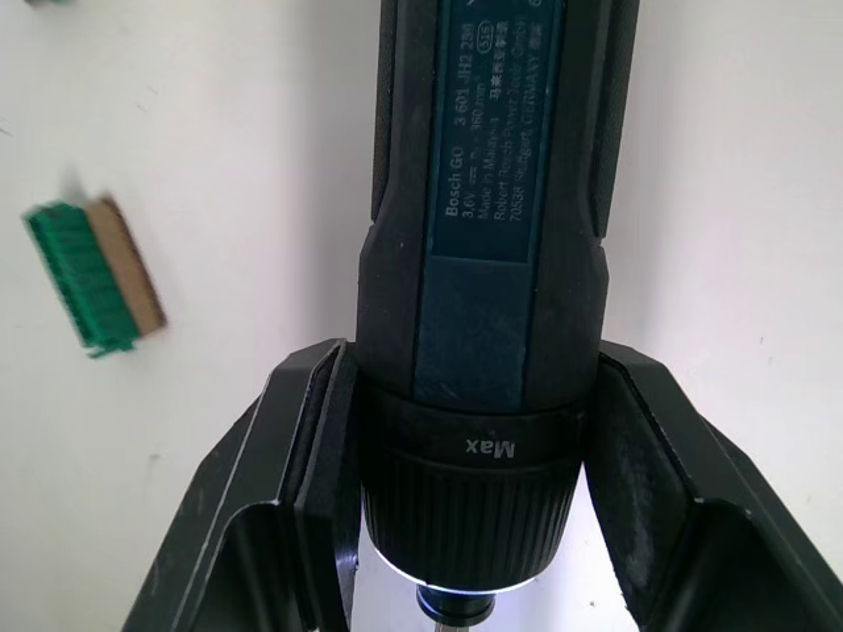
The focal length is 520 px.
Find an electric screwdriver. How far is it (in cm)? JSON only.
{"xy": [502, 92], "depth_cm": 6.4}
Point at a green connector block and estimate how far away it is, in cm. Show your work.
Location: (59, 227)
Edge pixels: (49, 205), (117, 350)
Apparent span = √((117 - 49)² + (350 - 205)²) = 160 px
True span ≈ 4.9 cm
Distance = focal length × true span / apparent span = 520 × 4.9 / 160 = 15.9 cm
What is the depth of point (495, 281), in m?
0.069
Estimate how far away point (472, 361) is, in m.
0.071
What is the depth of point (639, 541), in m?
0.068
